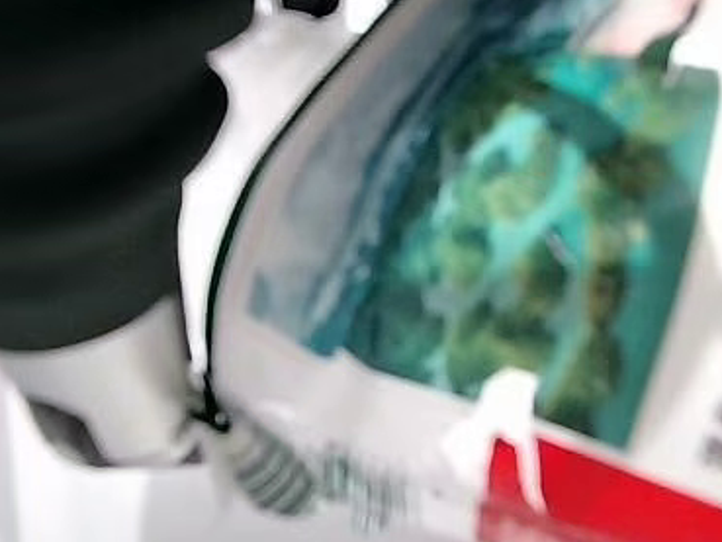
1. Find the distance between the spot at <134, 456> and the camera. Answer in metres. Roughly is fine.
0.09 metres.
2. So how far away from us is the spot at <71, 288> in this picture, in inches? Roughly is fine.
That's 3 inches.
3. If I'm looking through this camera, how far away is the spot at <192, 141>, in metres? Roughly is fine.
0.06 metres, roughly.
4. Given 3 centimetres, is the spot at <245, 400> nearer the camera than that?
no
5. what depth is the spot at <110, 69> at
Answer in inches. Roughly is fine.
Estimated at 2 inches.
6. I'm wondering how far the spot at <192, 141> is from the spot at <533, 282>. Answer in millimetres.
I'd say 46 millimetres.
